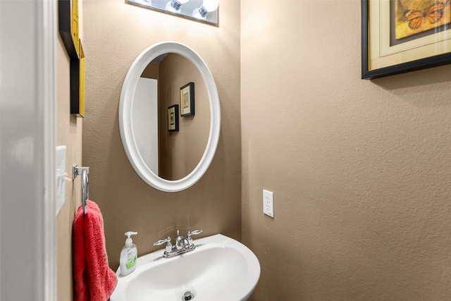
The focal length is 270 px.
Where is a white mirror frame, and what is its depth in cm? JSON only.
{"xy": [129, 118], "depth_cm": 115.2}
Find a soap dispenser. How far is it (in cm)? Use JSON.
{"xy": [128, 255], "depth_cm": 107.0}
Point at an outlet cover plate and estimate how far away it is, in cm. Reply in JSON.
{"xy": [268, 203], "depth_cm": 124.7}
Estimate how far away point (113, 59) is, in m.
1.12
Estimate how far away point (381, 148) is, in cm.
84.9
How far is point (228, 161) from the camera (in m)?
1.40
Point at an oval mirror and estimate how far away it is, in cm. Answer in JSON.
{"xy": [170, 116], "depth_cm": 124.7}
